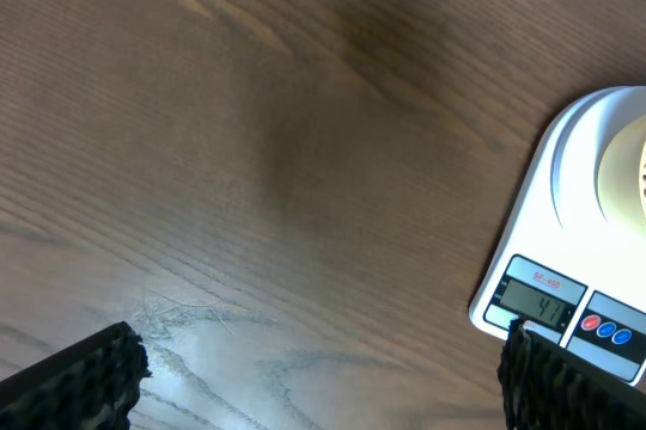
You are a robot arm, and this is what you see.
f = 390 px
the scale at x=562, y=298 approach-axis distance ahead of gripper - 160 mm
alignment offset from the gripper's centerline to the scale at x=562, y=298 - Right 176 mm, down 109 mm
